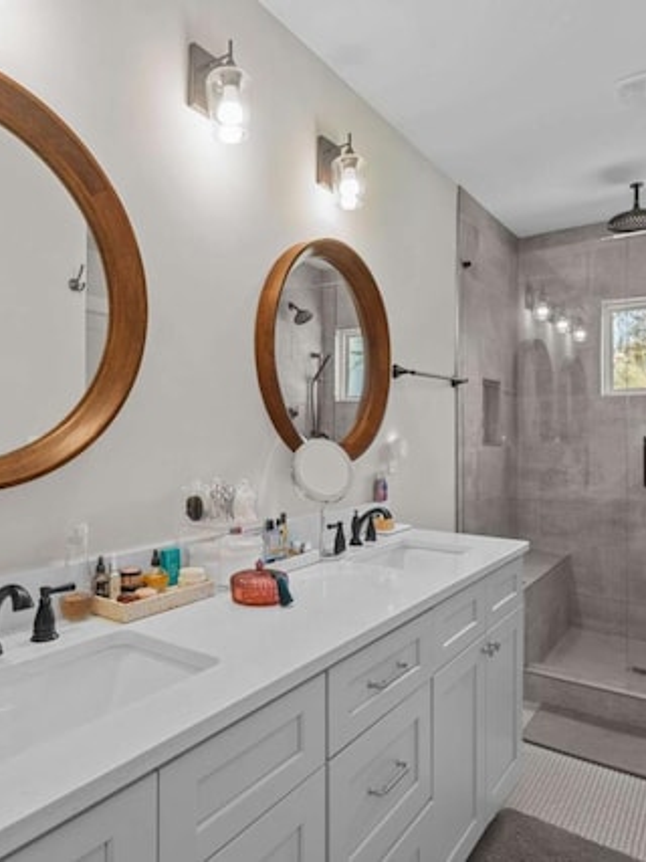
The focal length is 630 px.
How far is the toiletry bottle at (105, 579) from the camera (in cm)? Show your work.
Opposite edges: (104, 555), (103, 597)
Physical size ≈ 9.4 cm
Apparent size = √((104 - 103)² + (597 - 555)²) = 42 px
Distance = focal length · physical size / apparent size = 630 · 9.4 / 42 = 141.0 cm
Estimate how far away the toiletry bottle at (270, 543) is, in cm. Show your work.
Opposite edges: (268, 518), (269, 562)
Physical size ≈ 12.8 cm
Apparent size = √((269 - 268)² + (562 - 518)²) = 44 px
Distance = focal length · physical size / apparent size = 630 · 12.8 / 44 = 183.3 cm
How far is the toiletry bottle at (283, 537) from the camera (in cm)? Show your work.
Opposite edges: (281, 512), (287, 557)
Physical size ≈ 13.3 cm
Apparent size = √((287 - 281)² + (557 - 512)²) = 45 px
Distance = focal length · physical size / apparent size = 630 · 13.3 / 45 = 186.2 cm
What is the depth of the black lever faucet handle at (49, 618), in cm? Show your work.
Opposite edges: (61, 584), (40, 643)
Physical size ≈ 12.3 cm
Apparent size = √((61 - 40)² + (643 - 584)²) = 63 px
Distance = focal length · physical size / apparent size = 630 · 12.3 / 63 = 123.0 cm
